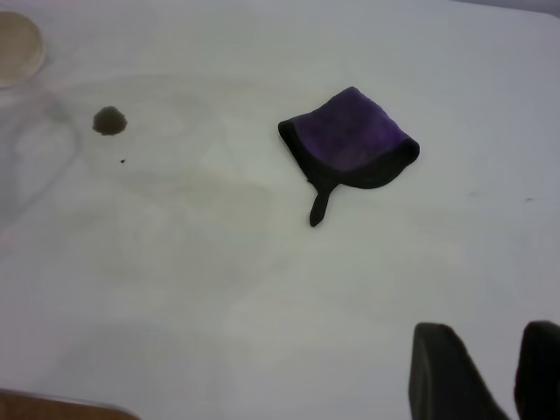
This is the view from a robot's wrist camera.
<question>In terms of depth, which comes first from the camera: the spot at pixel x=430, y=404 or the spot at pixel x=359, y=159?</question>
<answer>The spot at pixel x=430, y=404.</answer>
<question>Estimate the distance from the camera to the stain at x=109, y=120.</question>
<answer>About 595mm.</answer>
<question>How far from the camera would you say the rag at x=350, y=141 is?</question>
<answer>About 576mm.</answer>
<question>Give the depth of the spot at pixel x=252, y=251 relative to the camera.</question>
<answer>About 518mm.</answer>
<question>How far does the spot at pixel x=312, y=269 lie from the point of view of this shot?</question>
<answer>About 511mm.</answer>
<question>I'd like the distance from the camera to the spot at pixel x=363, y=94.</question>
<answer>About 614mm.</answer>
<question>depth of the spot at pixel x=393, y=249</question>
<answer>About 525mm.</answer>
